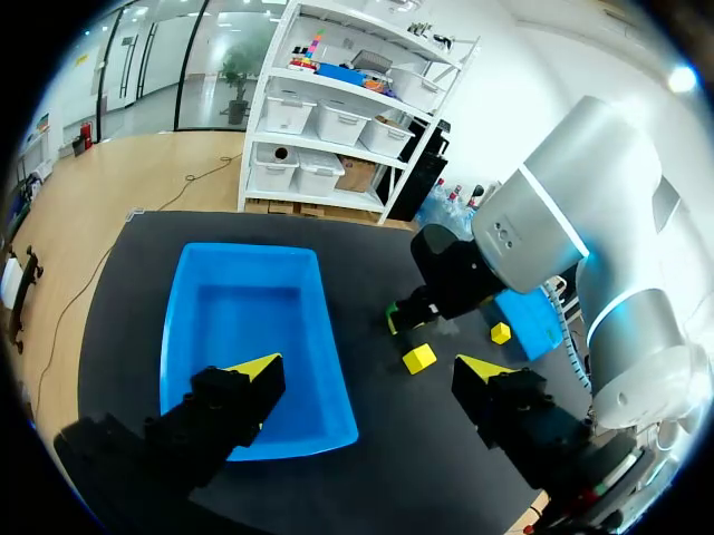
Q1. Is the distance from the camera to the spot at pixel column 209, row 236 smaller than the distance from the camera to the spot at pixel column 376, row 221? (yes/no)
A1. yes

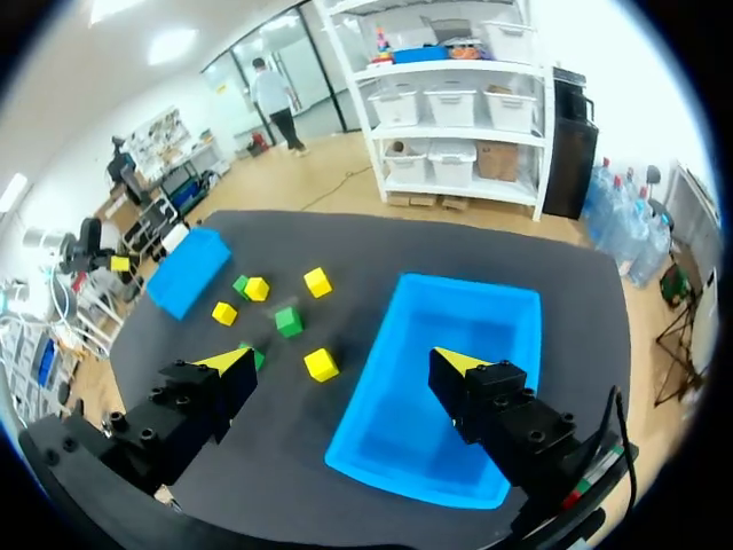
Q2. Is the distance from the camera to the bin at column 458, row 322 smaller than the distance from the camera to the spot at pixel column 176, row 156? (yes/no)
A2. yes

